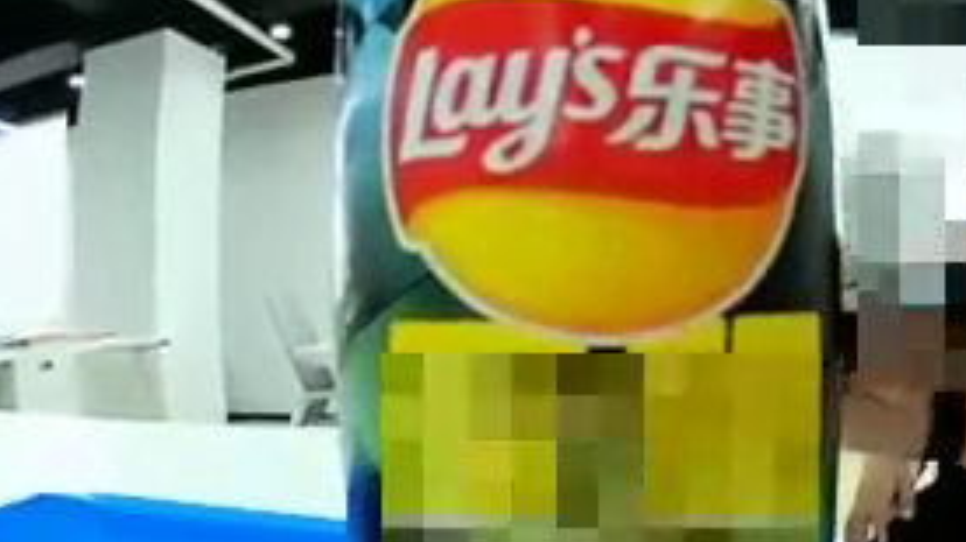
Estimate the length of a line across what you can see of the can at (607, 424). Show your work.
True size ~ 5.1 cm
Endpoints: (344, 424), (834, 424)
Apparent size = 834 - 344 = 490 px
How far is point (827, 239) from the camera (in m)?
0.074
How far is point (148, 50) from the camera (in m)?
3.464
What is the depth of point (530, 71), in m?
0.063
